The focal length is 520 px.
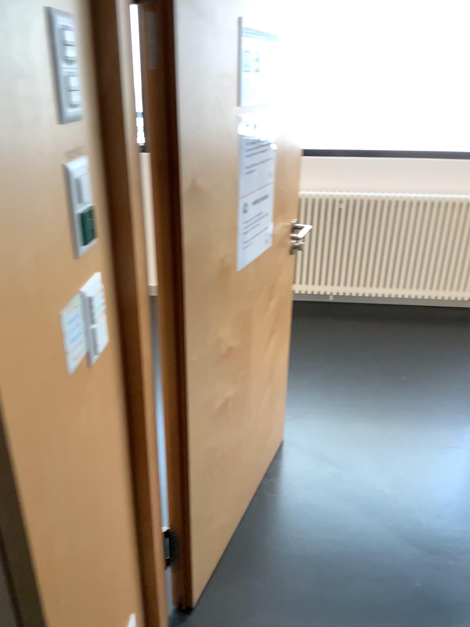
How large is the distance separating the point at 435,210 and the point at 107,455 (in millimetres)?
3108

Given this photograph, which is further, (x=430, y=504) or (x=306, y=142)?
(x=430, y=504)

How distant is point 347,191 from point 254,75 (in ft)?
7.43

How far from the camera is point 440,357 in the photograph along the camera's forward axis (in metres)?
3.19

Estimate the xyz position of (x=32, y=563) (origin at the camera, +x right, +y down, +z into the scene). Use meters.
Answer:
(-0.28, 0.36, 0.73)

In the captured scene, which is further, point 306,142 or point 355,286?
point 355,286

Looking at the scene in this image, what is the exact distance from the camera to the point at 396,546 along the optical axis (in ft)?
6.22

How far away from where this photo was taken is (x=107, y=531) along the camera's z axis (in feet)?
3.48

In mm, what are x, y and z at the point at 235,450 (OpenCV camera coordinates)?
(3, 504, 1821)

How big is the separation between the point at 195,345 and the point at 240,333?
304mm

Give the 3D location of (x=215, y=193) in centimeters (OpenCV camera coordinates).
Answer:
(-5, -29, 132)

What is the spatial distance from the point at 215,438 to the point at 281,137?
38.7 inches

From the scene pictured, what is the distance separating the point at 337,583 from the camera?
5.75 feet

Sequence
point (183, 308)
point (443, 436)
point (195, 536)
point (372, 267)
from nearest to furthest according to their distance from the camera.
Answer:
1. point (183, 308)
2. point (195, 536)
3. point (443, 436)
4. point (372, 267)

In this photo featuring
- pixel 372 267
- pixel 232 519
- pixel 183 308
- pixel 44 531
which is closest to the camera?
pixel 44 531

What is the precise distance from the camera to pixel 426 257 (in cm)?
365

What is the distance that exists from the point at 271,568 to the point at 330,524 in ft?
1.01

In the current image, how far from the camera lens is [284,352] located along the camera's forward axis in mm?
2178

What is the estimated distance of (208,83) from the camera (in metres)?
1.18

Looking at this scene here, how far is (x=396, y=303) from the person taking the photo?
3.81 metres

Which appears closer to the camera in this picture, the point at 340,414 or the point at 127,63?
the point at 127,63

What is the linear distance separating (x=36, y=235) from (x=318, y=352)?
2661 millimetres

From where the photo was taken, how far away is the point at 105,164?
3.12 feet
